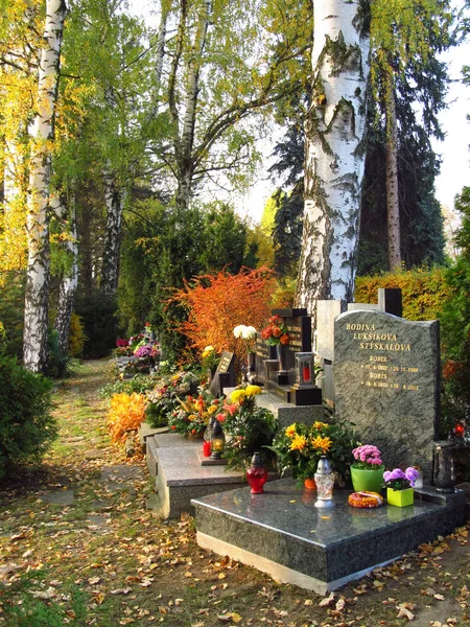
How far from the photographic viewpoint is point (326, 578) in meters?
3.62

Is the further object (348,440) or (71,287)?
(71,287)

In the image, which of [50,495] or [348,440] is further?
[50,495]

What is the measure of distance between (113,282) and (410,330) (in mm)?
17354

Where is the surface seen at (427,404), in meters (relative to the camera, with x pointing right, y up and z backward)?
(1.48, -0.70, -4.79)

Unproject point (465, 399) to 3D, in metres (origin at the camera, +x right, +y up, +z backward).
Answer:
(2.12, -0.79, -5.74)

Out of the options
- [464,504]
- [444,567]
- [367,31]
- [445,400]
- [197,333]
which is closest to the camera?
[444,567]

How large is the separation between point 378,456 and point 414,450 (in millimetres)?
320

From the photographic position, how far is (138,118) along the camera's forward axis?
648 inches

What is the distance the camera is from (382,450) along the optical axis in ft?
16.6

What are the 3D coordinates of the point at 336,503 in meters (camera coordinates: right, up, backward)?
(0.73, -1.36, -4.46)

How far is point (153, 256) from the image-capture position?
1477 centimetres

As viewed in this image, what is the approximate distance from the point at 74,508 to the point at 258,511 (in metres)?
2.04

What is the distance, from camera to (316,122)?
6797 millimetres

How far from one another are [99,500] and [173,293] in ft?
22.9

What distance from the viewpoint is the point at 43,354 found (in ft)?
39.5

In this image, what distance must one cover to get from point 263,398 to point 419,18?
23.6 ft

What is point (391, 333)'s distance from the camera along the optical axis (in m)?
5.00

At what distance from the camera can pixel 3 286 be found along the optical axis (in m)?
14.9

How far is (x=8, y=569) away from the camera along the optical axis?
406 centimetres

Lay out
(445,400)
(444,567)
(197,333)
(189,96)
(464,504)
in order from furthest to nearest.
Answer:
(189,96)
(197,333)
(445,400)
(464,504)
(444,567)

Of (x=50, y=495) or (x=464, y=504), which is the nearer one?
(x=464, y=504)

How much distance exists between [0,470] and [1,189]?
1676 cm
